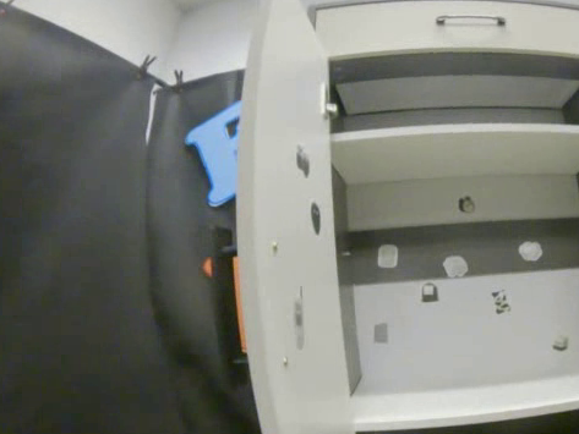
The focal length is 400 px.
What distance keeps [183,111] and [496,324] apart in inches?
43.16

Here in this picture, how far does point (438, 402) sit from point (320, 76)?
53.9 centimetres

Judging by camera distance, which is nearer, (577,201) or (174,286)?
(577,201)

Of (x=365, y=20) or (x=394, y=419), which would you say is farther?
(x=365, y=20)

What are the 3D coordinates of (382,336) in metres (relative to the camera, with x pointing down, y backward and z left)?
(0.255, -0.677, -0.169)

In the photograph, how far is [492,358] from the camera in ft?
1.998

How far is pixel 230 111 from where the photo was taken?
1.122m

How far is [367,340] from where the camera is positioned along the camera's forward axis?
684mm

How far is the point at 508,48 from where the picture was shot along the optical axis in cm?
47.8

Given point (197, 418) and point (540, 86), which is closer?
point (540, 86)

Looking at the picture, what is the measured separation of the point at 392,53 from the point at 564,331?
0.663m

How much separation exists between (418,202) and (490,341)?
34.0 centimetres

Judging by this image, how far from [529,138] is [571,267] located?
33.4 cm

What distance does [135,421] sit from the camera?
0.753 meters

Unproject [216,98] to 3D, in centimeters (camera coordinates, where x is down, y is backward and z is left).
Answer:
(-43.0, -118.2, 25.5)

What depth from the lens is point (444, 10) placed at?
0.523 meters

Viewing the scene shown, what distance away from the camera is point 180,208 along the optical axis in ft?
3.455

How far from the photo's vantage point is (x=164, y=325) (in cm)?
92.5

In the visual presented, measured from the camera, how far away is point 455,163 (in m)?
0.623

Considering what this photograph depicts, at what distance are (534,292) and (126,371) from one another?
916 mm

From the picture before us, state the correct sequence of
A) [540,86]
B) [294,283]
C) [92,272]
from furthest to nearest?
[92,272], [540,86], [294,283]

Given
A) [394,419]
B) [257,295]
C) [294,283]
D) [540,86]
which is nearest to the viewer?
[257,295]

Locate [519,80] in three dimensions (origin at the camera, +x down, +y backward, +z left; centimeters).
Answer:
(-30.8, -57.9, -38.3)
